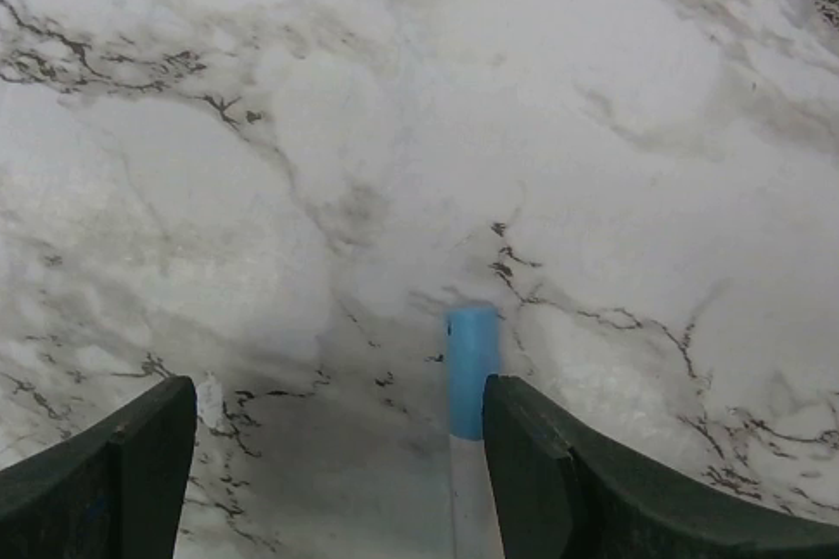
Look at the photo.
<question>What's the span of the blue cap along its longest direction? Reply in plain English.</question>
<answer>I'd guess 33 mm.</answer>
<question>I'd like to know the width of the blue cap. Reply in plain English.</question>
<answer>Close to 12 mm.</answer>
